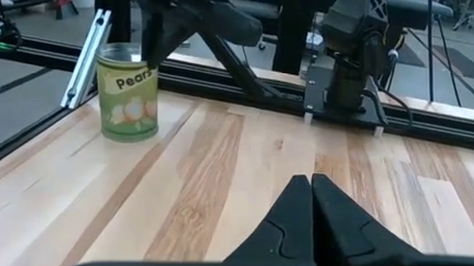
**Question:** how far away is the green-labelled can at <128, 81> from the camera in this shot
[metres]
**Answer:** about 0.390 m

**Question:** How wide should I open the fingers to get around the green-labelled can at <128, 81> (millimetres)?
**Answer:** about 62 mm

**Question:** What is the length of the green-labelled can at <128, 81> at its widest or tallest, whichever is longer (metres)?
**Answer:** about 0.116 m

